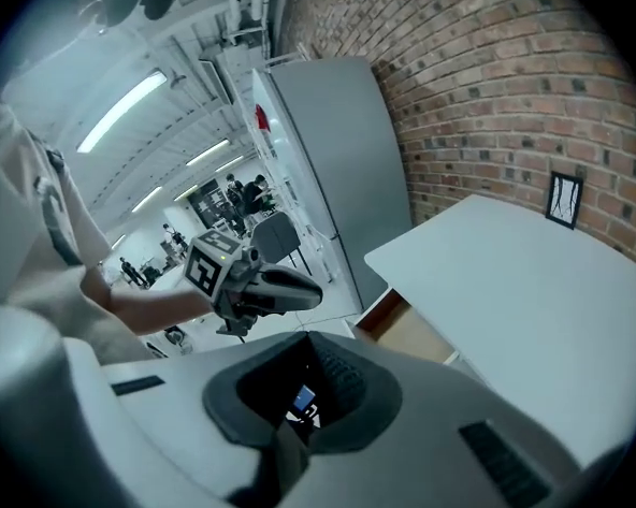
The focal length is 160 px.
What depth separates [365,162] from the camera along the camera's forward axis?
0.711 m

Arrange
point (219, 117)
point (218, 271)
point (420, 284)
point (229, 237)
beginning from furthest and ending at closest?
point (219, 117) → point (420, 284) → point (229, 237) → point (218, 271)

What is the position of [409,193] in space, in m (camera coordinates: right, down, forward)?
(0.572, -0.373, 0.912)

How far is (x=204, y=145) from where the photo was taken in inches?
119.80

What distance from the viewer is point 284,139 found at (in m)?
0.635

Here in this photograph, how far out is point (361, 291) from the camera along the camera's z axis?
3.385 feet

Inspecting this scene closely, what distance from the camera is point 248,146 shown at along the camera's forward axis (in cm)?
346.3

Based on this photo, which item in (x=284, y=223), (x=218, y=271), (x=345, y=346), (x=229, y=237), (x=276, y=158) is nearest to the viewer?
(x=345, y=346)

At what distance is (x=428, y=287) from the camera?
1.067 feet

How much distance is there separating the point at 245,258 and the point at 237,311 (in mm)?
79

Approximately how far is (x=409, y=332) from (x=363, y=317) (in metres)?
0.168

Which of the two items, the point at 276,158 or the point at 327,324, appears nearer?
the point at 276,158

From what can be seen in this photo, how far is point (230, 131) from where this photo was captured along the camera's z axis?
312.5cm

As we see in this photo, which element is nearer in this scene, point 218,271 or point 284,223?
point 218,271

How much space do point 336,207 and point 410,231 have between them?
14.33 inches

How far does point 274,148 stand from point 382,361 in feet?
3.933

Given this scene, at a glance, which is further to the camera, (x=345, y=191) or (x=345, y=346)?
(x=345, y=191)

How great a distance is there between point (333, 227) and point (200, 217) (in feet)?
14.133

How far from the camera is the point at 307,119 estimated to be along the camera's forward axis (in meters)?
0.565

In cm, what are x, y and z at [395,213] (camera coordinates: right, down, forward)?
(44.7, -23.4, 87.7)

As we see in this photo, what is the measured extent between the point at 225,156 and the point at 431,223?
4555mm

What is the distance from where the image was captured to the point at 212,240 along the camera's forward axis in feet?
0.657

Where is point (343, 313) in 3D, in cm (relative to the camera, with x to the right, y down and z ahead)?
(20.1, 46.7, 124.2)
